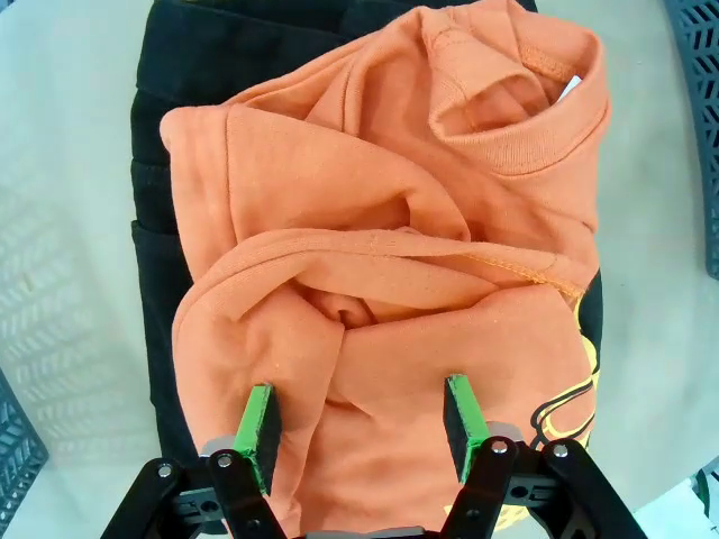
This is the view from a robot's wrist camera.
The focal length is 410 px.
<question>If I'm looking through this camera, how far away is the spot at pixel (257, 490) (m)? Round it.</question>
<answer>0.09 m</answer>
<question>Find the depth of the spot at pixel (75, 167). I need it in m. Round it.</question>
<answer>0.19 m</answer>
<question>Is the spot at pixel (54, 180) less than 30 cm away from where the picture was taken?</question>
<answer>yes</answer>
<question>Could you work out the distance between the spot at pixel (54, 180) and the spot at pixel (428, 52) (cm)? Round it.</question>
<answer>22 cm</answer>
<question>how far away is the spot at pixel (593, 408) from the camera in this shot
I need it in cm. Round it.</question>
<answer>16 cm</answer>
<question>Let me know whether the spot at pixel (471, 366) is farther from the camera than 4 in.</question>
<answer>yes</answer>
